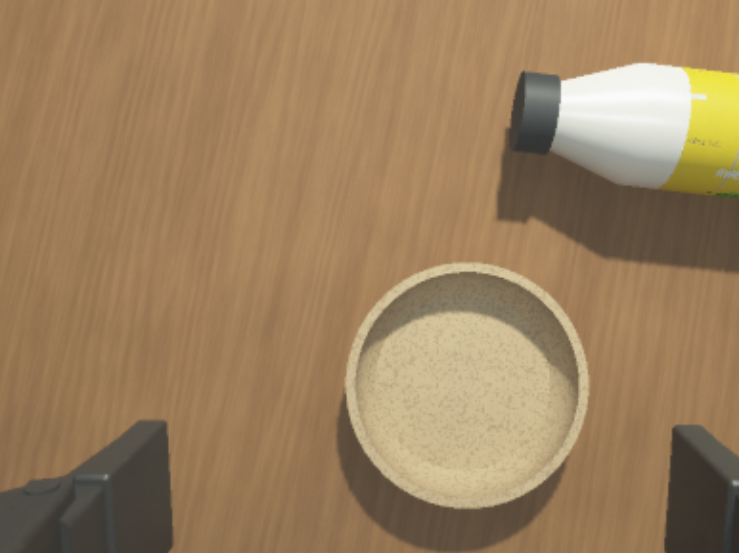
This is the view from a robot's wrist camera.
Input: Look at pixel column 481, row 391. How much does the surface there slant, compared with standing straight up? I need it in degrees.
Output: 90 deg
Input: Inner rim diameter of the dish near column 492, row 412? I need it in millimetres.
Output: 84 mm
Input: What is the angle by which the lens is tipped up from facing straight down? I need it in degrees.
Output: 5 deg
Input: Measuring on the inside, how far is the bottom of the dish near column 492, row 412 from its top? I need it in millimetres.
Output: 16 mm
